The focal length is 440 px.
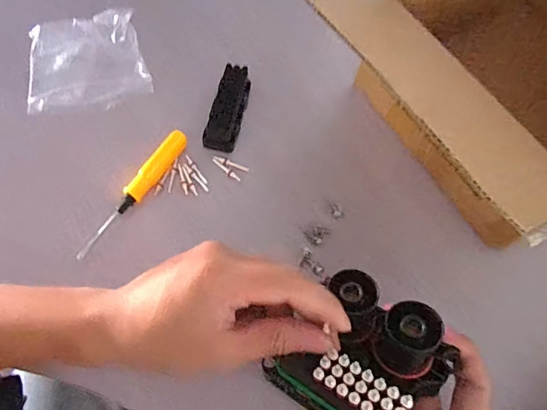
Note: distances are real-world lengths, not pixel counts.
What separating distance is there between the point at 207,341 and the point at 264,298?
3.7cm

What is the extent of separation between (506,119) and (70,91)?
1.043ft

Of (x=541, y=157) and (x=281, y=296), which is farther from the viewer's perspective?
(x=541, y=157)

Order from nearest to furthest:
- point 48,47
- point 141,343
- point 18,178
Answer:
1. point 141,343
2. point 48,47
3. point 18,178

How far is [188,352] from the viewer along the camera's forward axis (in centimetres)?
22.4

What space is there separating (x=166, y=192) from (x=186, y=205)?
19 millimetres

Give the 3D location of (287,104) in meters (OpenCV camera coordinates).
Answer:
(0.008, -0.083, 0.372)

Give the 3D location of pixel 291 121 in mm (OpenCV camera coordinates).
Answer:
(12, -68, 369)

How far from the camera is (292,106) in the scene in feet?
1.219

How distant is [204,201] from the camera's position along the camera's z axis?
342 mm

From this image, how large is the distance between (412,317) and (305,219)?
0.436ft

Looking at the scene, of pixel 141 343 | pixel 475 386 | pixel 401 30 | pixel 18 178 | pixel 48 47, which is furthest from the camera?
pixel 18 178

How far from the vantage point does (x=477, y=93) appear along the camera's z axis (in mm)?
294

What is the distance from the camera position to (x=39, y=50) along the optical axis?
0.358m

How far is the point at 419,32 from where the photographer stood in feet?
1.022

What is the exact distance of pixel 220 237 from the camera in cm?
34.3

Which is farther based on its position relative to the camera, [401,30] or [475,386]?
[401,30]

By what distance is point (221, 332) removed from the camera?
222 millimetres

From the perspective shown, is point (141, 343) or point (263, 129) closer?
point (141, 343)

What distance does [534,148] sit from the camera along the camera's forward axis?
28.2 centimetres

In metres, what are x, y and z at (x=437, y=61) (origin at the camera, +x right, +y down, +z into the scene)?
(0.099, -0.090, 0.303)

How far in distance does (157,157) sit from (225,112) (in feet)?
0.226

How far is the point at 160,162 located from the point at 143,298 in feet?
0.471
